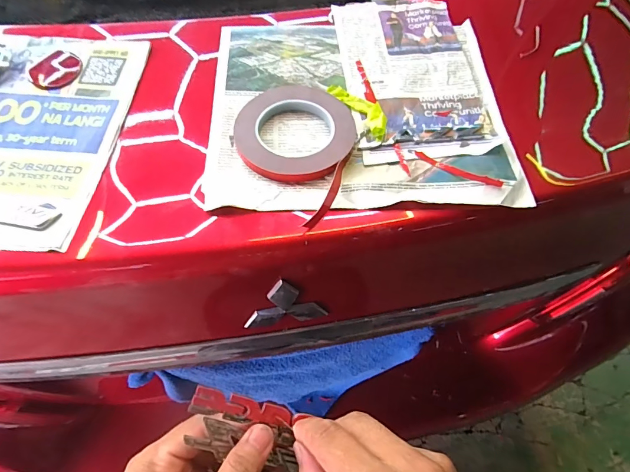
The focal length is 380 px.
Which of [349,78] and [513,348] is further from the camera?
[513,348]

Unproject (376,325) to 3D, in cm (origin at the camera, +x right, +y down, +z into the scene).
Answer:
(7.7, 11.2, 47.3)

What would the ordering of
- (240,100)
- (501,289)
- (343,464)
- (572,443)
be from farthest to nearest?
(572,443) > (501,289) > (240,100) > (343,464)

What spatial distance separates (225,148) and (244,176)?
44 millimetres

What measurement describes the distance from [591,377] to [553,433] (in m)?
0.31

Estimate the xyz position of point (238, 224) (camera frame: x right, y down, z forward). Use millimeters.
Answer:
(-71, -11, 346)

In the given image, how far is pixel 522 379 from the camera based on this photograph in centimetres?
73.3

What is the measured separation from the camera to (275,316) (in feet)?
1.35

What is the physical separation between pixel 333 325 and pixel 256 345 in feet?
0.32

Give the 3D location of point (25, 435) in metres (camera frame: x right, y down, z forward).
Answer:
(-0.582, 0.401, 0.758)

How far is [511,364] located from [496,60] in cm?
55.2

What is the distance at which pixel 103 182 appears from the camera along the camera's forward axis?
1.215 feet

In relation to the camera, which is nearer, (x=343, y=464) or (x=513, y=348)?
(x=343, y=464)

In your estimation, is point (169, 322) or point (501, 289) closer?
point (169, 322)

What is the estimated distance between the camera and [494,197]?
0.36 metres

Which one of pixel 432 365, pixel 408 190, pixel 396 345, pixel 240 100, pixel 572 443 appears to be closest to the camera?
pixel 408 190

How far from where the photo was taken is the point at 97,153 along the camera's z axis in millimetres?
389

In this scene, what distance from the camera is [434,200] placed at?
353 mm

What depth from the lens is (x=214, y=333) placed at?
43.0 cm

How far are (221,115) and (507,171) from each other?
0.31 meters

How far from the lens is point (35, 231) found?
0.34 metres

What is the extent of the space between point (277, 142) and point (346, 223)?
0.12 m

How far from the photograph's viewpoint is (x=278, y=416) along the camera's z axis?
0.841 ft
